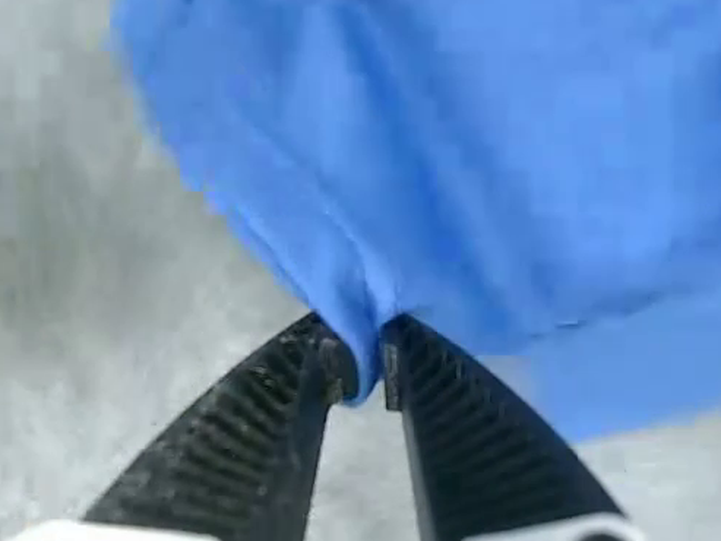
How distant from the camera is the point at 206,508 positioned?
87mm

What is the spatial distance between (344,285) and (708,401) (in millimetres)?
119

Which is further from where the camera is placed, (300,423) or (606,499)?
(300,423)

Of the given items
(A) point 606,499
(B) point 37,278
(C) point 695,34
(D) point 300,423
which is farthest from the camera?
(B) point 37,278

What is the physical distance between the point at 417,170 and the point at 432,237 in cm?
1.8

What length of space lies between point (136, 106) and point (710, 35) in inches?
5.66

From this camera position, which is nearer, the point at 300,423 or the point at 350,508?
the point at 300,423

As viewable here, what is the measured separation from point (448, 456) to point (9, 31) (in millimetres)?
149

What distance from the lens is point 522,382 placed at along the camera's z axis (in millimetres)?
188

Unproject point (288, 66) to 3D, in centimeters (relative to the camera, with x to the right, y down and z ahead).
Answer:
(-1.7, -5.0, 16.2)

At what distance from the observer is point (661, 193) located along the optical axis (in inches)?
6.74

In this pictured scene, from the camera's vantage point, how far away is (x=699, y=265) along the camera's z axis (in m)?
0.177

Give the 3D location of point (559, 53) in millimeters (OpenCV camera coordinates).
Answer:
(49, -54, 162)

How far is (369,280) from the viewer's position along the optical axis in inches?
5.87

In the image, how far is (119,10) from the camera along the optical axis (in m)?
0.164

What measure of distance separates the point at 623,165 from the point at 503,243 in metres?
0.036

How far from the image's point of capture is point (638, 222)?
17.3 cm

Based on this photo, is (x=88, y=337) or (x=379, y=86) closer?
(x=379, y=86)

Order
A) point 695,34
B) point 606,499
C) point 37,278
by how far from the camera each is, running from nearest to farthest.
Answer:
1. point 606,499
2. point 695,34
3. point 37,278

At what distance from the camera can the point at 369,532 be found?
0.692ft

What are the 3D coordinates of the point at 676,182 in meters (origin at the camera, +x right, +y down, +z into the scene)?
(0.082, -0.023, 0.170)

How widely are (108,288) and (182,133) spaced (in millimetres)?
50

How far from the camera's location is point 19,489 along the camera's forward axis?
0.207 meters
